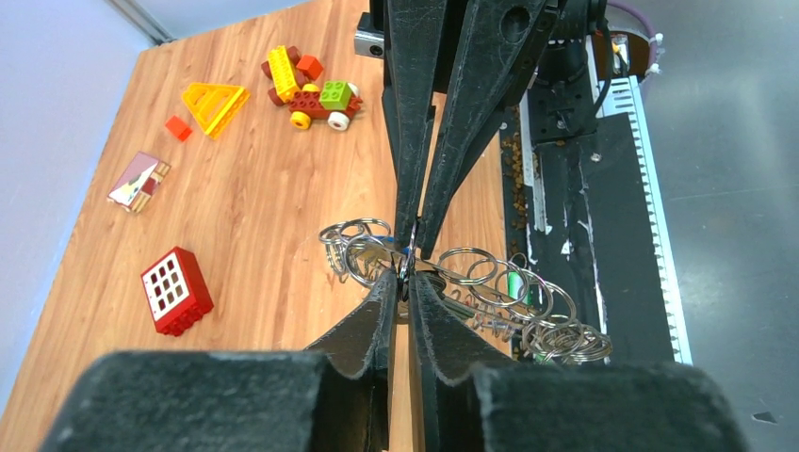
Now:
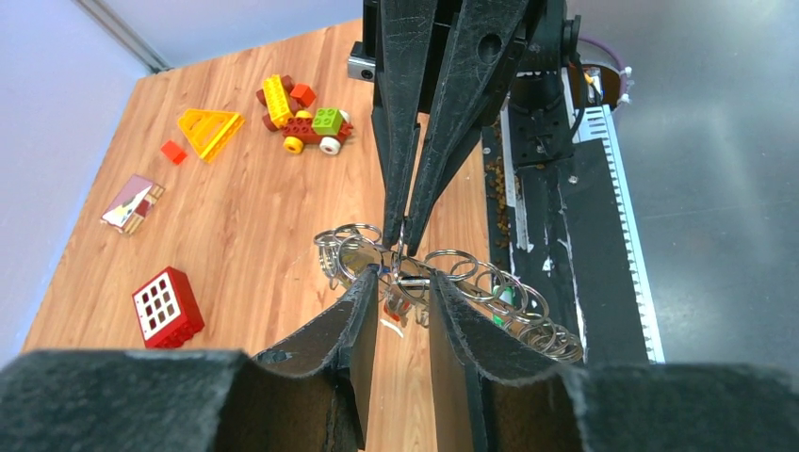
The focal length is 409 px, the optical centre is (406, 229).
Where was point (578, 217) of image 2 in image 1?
[601, 197]
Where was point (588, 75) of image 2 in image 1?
[614, 43]
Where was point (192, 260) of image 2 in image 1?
[200, 239]
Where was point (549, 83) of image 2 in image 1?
[573, 52]
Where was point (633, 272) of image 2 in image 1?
[658, 257]
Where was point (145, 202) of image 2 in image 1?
[151, 180]
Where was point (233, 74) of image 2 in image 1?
[237, 46]
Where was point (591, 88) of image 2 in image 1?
[617, 58]
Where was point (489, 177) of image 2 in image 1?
[505, 154]
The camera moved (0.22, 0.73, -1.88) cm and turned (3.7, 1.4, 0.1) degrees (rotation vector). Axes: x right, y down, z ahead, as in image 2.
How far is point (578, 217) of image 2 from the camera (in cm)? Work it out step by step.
Same point in image 1: (601, 197)
Lens distortion: small
With the camera's turn undone = (601, 197) rotated by (-3.7, -1.4, -0.1) degrees = (588, 223)
Parallax in x = 588 - 578 = 10 px
Pixels from centre = 588 - 406 = 182 px
Depth = (focal length × move right - pixels from centre × move ahead) / parallax = (409 × 0.22 - 182 × (-1.88)) / 10 = (89.98 - (-342.16)) / 10 = 432.14 / 10 = 43.2 cm
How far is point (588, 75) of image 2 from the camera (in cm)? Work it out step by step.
Same point in image 1: (614, 43)
Lens distortion: small
With the camera's turn undone = (614, 43) rotated by (-3.7, -1.4, -0.1) degrees = (596, 76)
Parallax in x = 596 - 588 = 8 px, too small to triangulate
Estimated depth ≈ 52.5 cm
